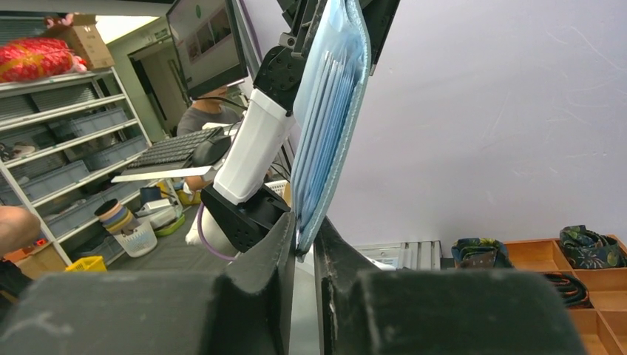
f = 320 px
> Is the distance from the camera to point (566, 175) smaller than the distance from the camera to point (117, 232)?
yes
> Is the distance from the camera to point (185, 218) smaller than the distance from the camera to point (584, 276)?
no
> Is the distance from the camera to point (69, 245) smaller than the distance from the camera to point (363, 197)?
no
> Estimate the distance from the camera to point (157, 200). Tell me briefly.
383 cm or so.
